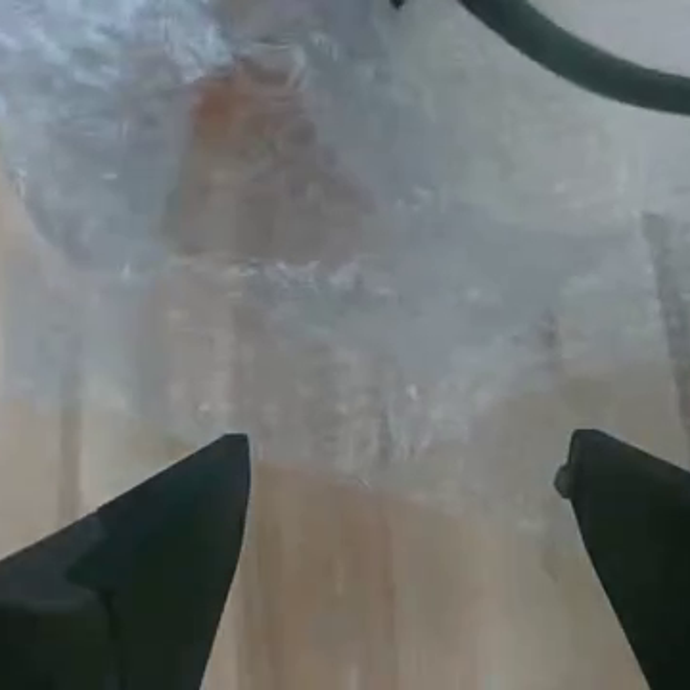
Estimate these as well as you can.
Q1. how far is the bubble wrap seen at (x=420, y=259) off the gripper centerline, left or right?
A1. 19 millimetres right

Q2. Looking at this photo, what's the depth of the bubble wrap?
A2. 242 millimetres

